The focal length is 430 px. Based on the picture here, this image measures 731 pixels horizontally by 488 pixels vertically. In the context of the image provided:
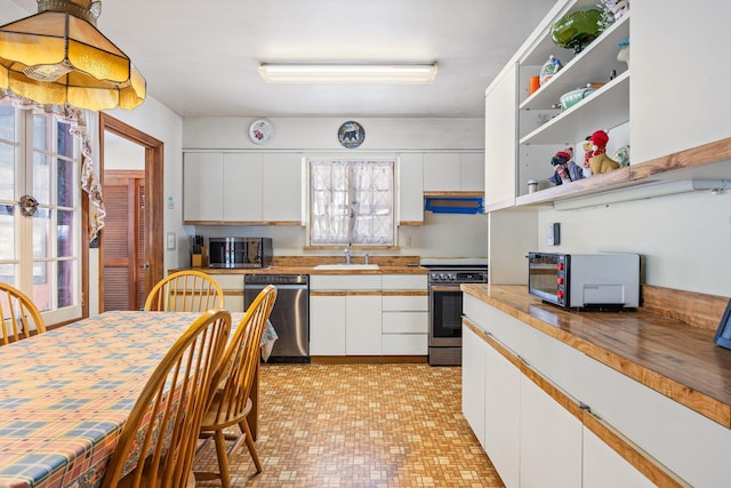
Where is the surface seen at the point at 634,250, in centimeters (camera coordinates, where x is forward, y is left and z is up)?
(175, -110, -3)

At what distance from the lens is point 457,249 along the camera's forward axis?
4.49 m

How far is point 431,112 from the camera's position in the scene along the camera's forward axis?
4.06 meters

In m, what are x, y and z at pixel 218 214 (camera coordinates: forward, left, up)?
(4.22, 1.45, 0.29)

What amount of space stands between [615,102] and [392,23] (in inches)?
52.1

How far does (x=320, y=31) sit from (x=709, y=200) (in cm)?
209

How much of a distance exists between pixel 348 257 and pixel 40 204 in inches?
101

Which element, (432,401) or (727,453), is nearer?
(727,453)

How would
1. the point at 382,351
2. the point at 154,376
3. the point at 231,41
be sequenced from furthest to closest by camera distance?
1. the point at 382,351
2. the point at 231,41
3. the point at 154,376

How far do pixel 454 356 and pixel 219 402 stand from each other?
2.52m

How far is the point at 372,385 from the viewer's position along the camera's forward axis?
333cm

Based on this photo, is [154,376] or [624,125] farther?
[624,125]

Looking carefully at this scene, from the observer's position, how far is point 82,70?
4.42 ft

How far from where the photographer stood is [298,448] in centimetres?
233

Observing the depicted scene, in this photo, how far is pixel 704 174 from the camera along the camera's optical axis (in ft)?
4.02

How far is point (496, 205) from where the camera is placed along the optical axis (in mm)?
2527

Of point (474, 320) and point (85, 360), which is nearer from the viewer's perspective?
point (85, 360)

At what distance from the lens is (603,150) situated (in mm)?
1712

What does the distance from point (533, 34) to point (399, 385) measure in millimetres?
2516

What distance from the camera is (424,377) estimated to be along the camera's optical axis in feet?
11.6

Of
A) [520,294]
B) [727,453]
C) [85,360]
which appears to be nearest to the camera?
[727,453]

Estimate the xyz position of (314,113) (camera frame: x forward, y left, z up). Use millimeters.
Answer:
(4121, 489, 1253)

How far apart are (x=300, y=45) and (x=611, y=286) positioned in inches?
86.9
